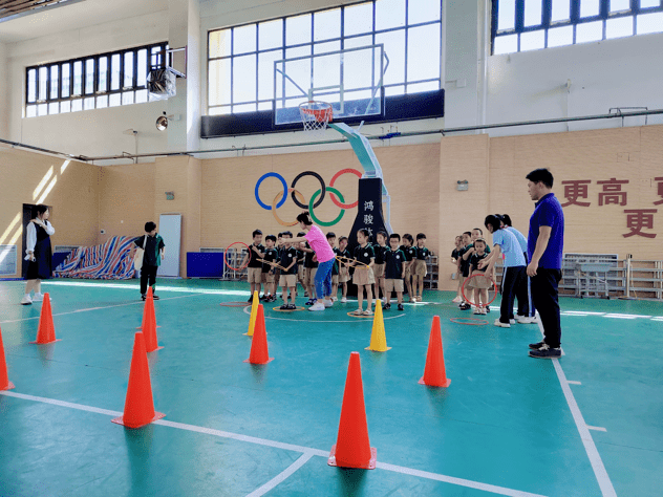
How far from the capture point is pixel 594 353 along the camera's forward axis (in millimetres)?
5349

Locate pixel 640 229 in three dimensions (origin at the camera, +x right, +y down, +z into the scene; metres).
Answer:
(8.83, -0.56, 11.97)

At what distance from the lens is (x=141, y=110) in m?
18.2

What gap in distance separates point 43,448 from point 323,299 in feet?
21.5

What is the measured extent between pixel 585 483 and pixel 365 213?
897 cm

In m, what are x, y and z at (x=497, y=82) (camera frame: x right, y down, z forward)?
(5.41, -5.41, 13.62)

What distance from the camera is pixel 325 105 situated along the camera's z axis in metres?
12.5

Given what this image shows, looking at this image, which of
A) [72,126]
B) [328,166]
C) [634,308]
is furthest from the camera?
[72,126]

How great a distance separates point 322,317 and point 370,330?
1.50m

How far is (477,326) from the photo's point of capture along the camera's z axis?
7.12 metres

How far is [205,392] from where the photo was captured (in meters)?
3.77

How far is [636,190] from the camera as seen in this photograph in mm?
11973

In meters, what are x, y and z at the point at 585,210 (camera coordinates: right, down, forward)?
(7.57, -1.14, 12.46)

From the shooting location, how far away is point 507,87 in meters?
13.5

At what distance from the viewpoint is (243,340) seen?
590 cm

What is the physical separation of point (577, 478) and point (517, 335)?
14.0 ft

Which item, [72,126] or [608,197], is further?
[72,126]

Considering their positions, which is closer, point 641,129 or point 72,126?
point 641,129

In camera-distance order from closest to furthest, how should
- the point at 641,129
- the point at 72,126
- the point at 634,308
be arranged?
1. the point at 634,308
2. the point at 641,129
3. the point at 72,126

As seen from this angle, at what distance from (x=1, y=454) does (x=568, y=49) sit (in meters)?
15.8

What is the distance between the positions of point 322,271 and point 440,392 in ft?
15.2

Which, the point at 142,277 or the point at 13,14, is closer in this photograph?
the point at 142,277

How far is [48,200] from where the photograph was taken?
16953 millimetres
